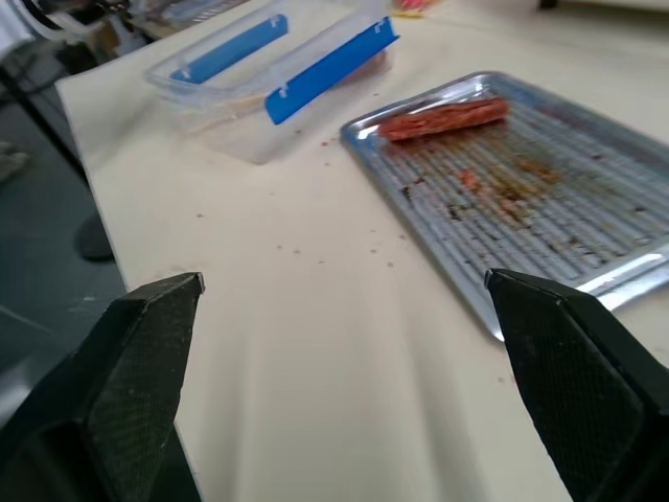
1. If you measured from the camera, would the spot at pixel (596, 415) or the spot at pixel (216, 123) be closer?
the spot at pixel (596, 415)
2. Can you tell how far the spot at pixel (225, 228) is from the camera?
11.1 in
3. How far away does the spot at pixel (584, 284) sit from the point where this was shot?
7.3 in
